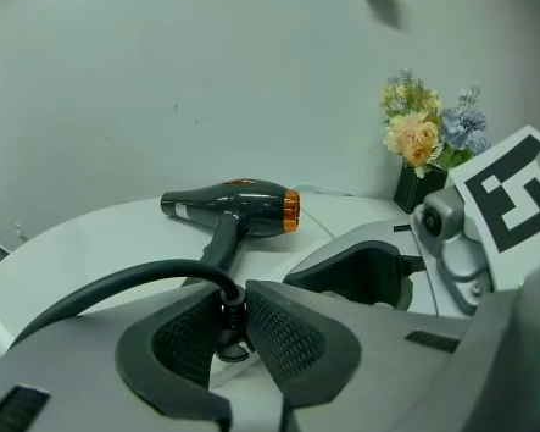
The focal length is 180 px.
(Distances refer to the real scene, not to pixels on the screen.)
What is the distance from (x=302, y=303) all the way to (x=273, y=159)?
41.6 cm

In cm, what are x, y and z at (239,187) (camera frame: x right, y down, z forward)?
(-4.1, -3.9, 24.9)

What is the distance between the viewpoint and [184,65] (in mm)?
329

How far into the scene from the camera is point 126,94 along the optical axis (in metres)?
0.338

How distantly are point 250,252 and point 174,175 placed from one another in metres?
0.335

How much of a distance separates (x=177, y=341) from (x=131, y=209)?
37.0 cm

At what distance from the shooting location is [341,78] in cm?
38.5

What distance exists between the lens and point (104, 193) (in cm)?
45.8

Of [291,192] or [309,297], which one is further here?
[291,192]

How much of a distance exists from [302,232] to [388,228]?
0.660 ft

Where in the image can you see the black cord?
(116, 286)

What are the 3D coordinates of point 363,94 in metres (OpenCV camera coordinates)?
(0.256, -0.301, 0.407)

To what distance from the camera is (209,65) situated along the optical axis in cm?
33.9

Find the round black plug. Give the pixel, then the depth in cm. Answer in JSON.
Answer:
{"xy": [232, 337], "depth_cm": 11.1}

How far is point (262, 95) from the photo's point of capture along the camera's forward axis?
388 mm

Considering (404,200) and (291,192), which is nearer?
(291,192)

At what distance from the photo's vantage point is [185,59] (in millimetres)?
323

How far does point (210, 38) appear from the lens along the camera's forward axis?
0.308 metres

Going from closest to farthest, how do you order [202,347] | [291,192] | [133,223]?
1. [202,347]
2. [291,192]
3. [133,223]
